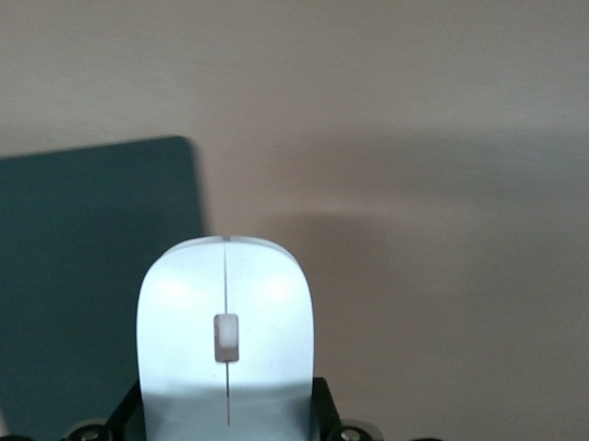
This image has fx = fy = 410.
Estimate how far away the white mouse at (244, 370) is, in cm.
13.1
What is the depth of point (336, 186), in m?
0.214
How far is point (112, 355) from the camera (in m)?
0.247
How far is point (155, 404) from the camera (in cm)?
13.0
